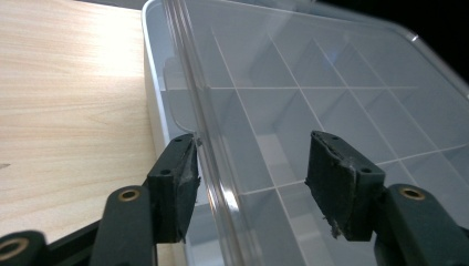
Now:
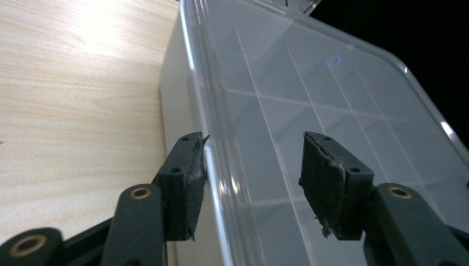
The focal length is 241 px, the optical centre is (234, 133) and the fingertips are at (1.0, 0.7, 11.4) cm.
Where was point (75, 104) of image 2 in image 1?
[71, 123]
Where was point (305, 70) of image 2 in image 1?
[295, 54]
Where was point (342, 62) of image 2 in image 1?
[335, 40]
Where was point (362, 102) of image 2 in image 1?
[362, 76]
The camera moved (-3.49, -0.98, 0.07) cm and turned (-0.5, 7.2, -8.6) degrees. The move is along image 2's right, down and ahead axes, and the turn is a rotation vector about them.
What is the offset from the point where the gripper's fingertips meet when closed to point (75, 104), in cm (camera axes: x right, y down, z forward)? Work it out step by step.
Match in image 1: (71, 123)
Lens distortion: small
With the camera's turn undone = (71, 123) rotated by (0.5, -7.2, 8.6) degrees = (26, 91)
Parallax in x = 26 − 75 = -49 px
Pixels from centre = 26 − 234 = -208 px
Depth = (focal length × move right − pixels from centre × move ahead) ÷ parallax = (241 × (-3.49) − (-208) × 0.07) ÷ (-49) = (-841.09 − (-14.56)) ÷ (-49) = -826.53 ÷ (-49) = 16.9 cm
Right of the camera ≈ -11.3 cm
Down from the camera ≈ -2.0 cm
From the fingertips = (right, down, depth) − fingertips = (-11.3, -2.0, 16.9) − (1.0, 0.7, 11.4) = (-12.3, -2.7, 5.5) cm
Between the fingers? no
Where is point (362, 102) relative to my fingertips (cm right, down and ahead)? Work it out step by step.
Match in image 1: (362, 76)
Lens distortion: small
With the camera's turn undone = (362, 76) rotated by (0.5, -7.2, 8.6) degrees = (332, 94)
Parallax in x = 332 − 362 = -30 px
Pixels from centre = 332 − 234 = 98 px
Depth = (focal length × move right − pixels from centre × move ahead) ÷ parallax = (241 × (-3.49) − 98 × 0.07) ÷ (-30) = (-841.09 − 6.86) ÷ (-30) = -847.95 ÷ (-30) = 28.3 cm
Right of the camera = (x − centre x) × depth ÷ focal length = (362 − 234) × 28.3 ÷ 241 = 15.0 cm
Down from the camera = (y − centre y) × depth ÷ focal length = (102 − 133) × 28.3 ÷ 241 = -3.6 cm
From the fingertips = (right, down, depth) − fingertips = (15.0, -3.6, 28.3) − (1.0, 0.7, 11.4) = (14.0, -4.3, 16.9) cm
Between the fingers? no
